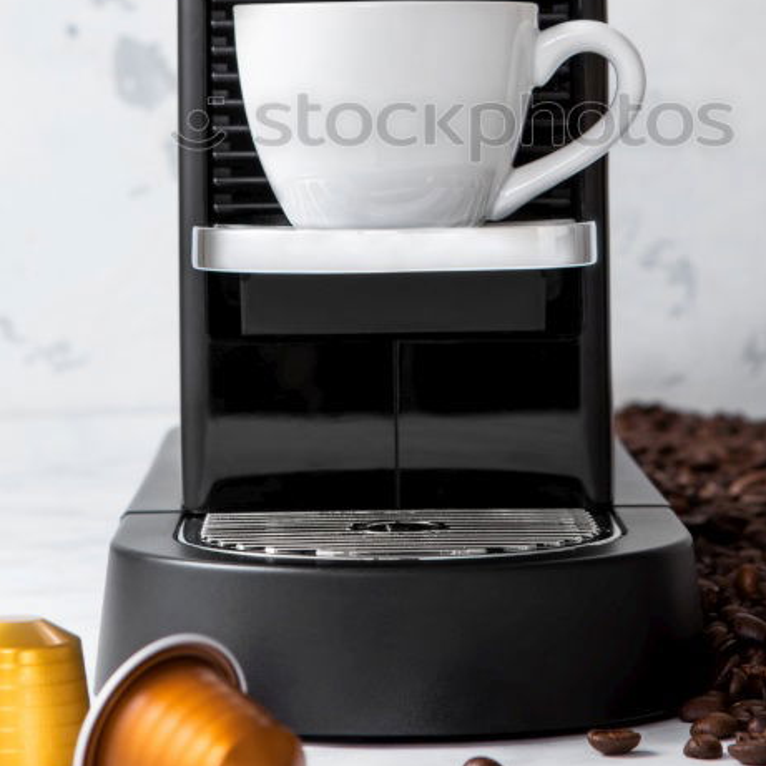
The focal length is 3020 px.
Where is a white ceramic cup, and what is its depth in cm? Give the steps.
Location: (412, 105)
Opposite edges: (246, 108), (642, 98)
Size in pixels = sqrt((642 - 246)^2 + (108 - 98)^2) = 396 px
Physical size: about 7.6 cm
Depth = focal length * physical size / size in pixels = 3020 * 7.6 / 396 = 58.0 cm
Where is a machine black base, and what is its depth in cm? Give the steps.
Location: (427, 627)
Opposite edges: (103, 607), (702, 642)
Size in pixels = sqrt((702 - 103)^2 + (642 - 607)^2) = 600 px
Physical size: about 11.5 cm
Depth = focal length * physical size / size in pixels = 3020 * 11.5 / 600 = 57.9 cm
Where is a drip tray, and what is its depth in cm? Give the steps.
Location: (396, 532)
Opposite edges: (180, 535), (615, 529)
Size in pixels = sqrt((615 - 180)^2 + (535 - 529)^2) = 435 px
Physical size: about 8.7 cm
Depth = focal length * physical size / size in pixels = 3020 * 8.7 / 435 = 60.4 cm
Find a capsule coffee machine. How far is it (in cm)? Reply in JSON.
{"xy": [387, 346], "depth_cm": 63.4}
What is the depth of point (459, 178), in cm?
58.5
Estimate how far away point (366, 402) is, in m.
0.634
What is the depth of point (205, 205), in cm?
62.0
